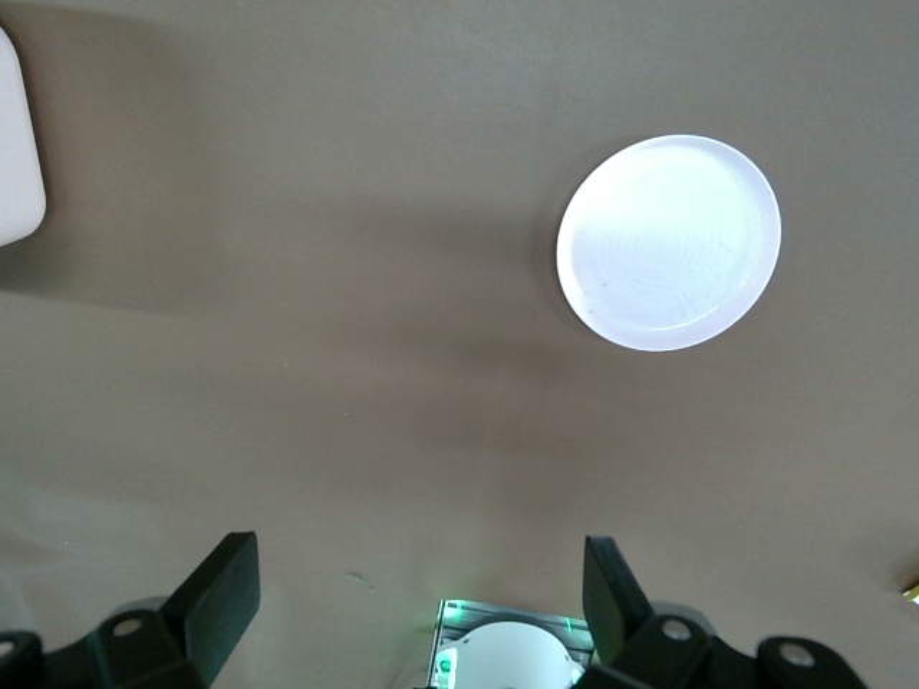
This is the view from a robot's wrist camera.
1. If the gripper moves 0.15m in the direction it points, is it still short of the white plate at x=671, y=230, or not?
Yes
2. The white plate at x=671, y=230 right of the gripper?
Yes
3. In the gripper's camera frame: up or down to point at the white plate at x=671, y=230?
Up
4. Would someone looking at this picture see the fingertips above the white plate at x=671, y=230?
No
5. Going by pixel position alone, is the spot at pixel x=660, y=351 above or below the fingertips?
Above
